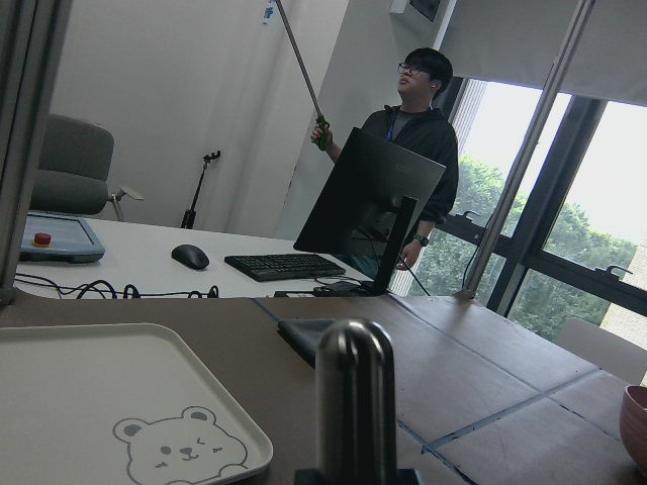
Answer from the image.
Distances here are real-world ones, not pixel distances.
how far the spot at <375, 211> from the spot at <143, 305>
73.8 centimeters
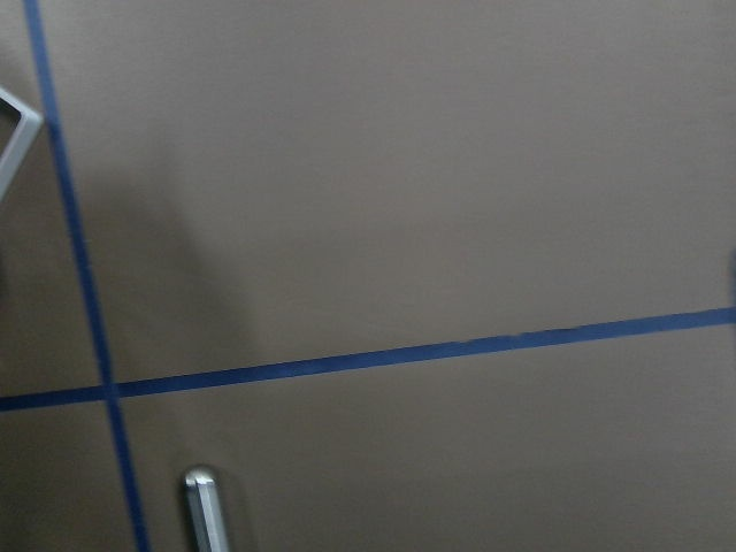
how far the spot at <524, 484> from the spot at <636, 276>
14.5 centimeters
